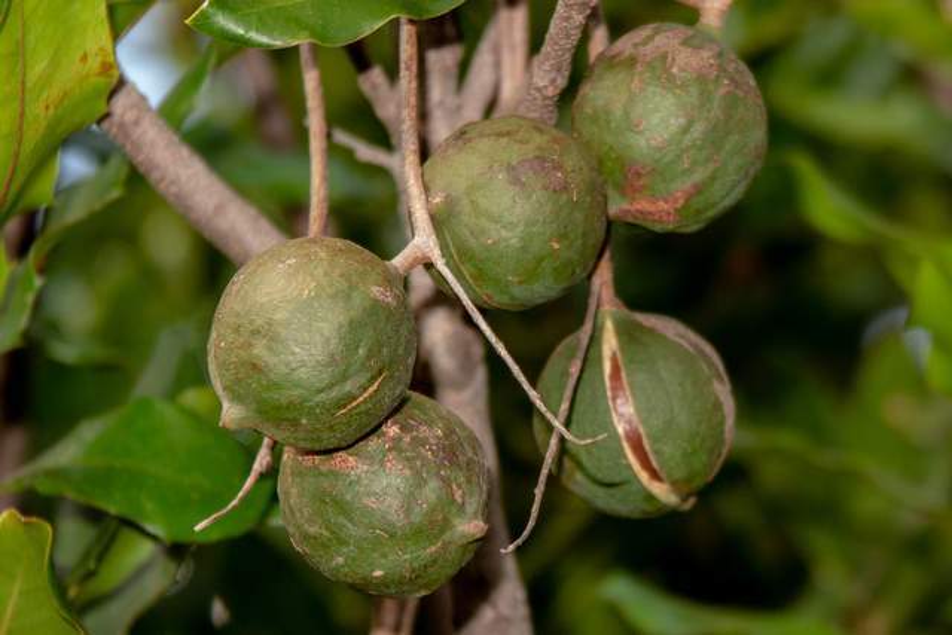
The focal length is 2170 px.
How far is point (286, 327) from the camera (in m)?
0.33
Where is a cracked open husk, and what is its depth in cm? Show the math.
Position in the image: (641, 414)
Endpoints: (640, 314), (643, 516)
Span in pixels = sqrt((643 - 640)^2 + (516 - 314)^2) = 202 px
Actual span: about 3.5 cm
Depth = focal length * actual span / span in pixels = 2170 * 3.5 / 202 = 37.6 cm
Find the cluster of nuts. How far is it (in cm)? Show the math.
Position in the image: (503, 256)
Endpoints: (284, 515), (757, 91)
Span in pixels = sqrt((757 - 284)^2 + (515 - 91)^2) = 635 px
Actual span: about 10.3 cm
Depth = focal length * actual span / span in pixels = 2170 * 10.3 / 635 = 35.2 cm
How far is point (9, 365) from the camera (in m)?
0.51
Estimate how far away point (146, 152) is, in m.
0.41
